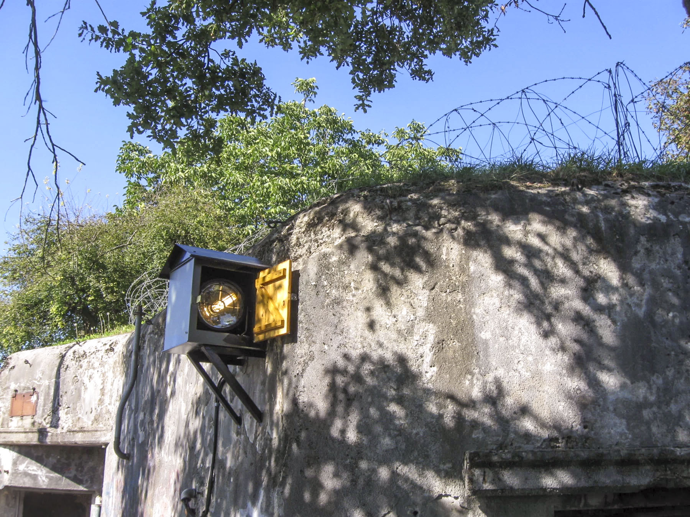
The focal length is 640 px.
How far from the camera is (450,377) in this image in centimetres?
337

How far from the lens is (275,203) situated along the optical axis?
14.8m

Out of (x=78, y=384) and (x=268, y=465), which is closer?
(x=268, y=465)

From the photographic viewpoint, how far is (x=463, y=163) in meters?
4.29

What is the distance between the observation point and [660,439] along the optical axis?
10.5 feet

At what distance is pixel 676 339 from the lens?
3.39m

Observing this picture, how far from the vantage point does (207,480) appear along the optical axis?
4363 millimetres

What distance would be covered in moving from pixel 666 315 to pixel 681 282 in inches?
8.4

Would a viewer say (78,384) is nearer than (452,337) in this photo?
No

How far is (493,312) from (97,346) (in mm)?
6155

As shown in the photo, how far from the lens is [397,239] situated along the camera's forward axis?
3701 millimetres

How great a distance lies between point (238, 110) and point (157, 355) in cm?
254

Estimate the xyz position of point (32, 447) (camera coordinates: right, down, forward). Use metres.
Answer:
(-4.27, 2.58, 8.69)

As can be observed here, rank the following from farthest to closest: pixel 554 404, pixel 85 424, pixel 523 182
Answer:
1. pixel 85 424
2. pixel 523 182
3. pixel 554 404

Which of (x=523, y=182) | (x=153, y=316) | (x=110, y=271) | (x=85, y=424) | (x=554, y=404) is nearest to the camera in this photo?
(x=554, y=404)

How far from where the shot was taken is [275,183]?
14883 millimetres

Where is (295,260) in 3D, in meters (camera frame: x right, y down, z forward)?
(-0.31, 0.01, 3.96)

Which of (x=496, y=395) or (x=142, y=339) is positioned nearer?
(x=496, y=395)

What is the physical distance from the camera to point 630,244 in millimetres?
3566

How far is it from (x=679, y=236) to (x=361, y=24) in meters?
4.45

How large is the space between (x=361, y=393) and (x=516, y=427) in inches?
32.4

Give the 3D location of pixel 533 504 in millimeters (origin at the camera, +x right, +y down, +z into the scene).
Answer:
(925, 1205, 3117)

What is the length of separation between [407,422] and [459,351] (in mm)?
469
